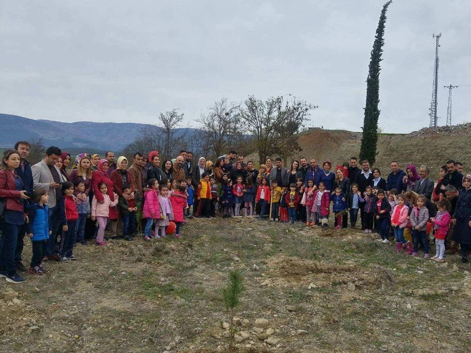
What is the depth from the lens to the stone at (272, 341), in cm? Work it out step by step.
Opposite edges: (265, 339), (278, 344)
Physical span across the view ≈ 15.1 cm
Span in pixels = √((278 - 265)² + (344 - 339)²) = 14 px
Focal length ≈ 380 px
Depth = focal length · physical span / span in pixels = 380 · 15.1 / 14 = 409.9 cm
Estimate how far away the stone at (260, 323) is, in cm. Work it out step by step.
Opposite edges: (254, 322), (268, 323)
Physical span across the view ≈ 16.9 cm
Span in pixels = √((268 - 254)² + (323 - 322)²) = 14 px
Depth = focal length · physical span / span in pixels = 380 · 16.9 / 14 = 458.7 cm
